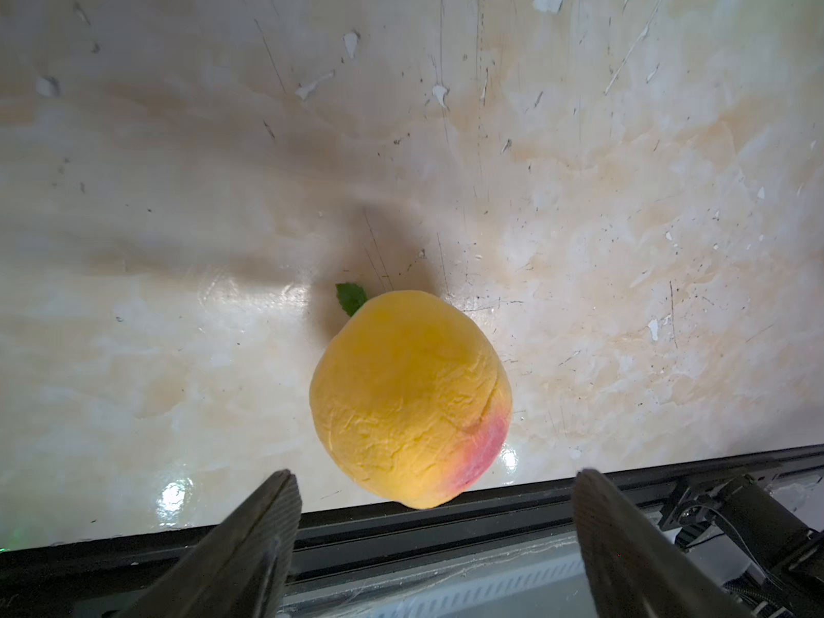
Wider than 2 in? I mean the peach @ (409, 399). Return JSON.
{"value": true}

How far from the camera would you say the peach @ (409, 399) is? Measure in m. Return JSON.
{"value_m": 0.106}

